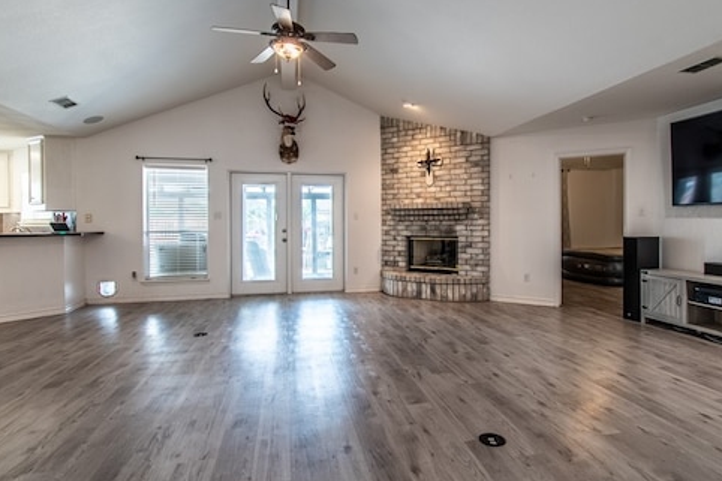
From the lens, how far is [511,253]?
619 centimetres

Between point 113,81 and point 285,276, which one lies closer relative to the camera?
point 113,81

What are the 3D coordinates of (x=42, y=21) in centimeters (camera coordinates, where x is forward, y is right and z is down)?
(360, -248, -172)

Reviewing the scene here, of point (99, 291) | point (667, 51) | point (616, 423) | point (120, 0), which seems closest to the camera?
point (616, 423)

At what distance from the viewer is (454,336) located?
4366 mm

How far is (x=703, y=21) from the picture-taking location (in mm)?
2682

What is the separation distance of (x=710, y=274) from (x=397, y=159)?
4.64 meters

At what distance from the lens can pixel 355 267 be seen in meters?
7.32

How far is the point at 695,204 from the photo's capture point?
174 inches

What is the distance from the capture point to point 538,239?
595 centimetres

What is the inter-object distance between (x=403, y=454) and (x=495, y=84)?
388cm

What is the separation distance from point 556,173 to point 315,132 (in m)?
3.89

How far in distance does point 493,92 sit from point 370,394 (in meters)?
3.60

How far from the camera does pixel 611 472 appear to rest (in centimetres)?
190

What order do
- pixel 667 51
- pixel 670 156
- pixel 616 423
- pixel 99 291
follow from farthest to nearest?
pixel 99 291 → pixel 670 156 → pixel 667 51 → pixel 616 423

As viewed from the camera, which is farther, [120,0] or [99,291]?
[99,291]

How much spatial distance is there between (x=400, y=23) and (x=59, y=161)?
5415 mm

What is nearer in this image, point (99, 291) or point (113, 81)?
point (113, 81)

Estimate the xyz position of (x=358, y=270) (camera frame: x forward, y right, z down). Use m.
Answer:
(7.32, 0.00, 0.51)

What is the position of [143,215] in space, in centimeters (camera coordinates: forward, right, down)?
(682, -327, -39)

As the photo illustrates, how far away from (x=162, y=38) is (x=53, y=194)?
11.3 feet

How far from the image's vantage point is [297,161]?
7.16 meters

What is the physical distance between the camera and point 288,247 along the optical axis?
7.25 meters
